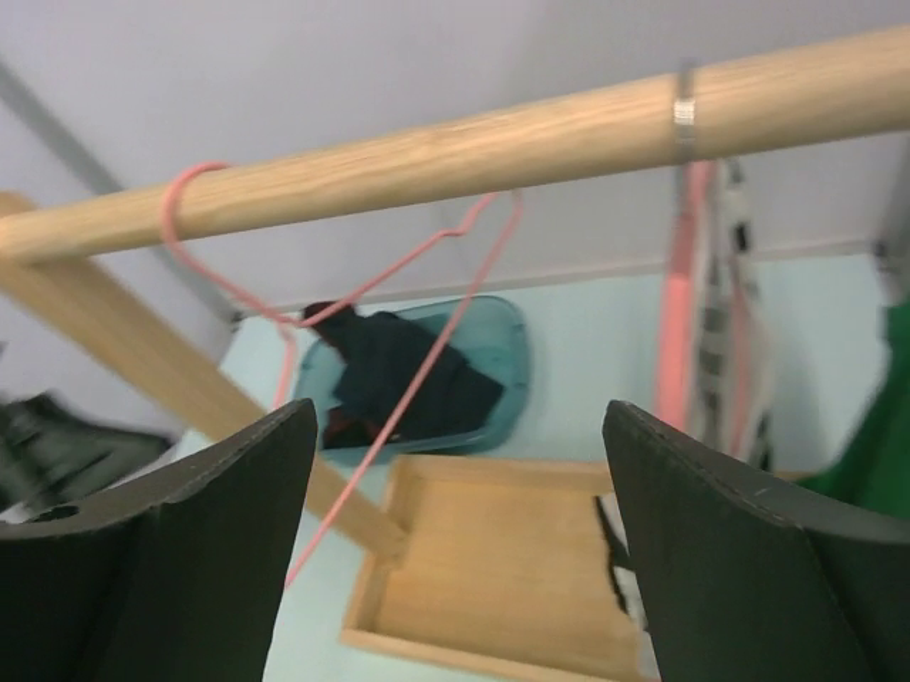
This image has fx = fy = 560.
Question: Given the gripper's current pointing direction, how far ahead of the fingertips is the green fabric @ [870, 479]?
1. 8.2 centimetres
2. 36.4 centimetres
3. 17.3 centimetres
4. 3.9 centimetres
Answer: 1

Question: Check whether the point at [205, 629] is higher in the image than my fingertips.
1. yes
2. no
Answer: 2

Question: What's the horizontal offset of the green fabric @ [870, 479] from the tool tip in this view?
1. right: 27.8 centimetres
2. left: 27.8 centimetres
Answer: 1

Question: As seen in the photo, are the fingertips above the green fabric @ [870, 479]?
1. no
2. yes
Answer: 2

